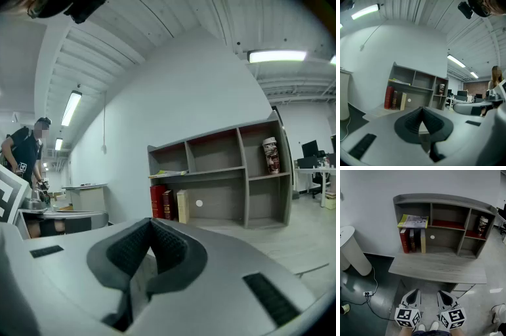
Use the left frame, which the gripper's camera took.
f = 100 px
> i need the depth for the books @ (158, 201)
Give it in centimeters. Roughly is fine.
67
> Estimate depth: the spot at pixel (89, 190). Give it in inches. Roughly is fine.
34
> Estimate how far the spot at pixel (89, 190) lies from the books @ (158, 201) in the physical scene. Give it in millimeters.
817
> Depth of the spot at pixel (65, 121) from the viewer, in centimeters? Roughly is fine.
127
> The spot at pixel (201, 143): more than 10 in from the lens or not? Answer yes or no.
Yes
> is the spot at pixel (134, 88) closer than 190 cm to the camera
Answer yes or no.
Yes
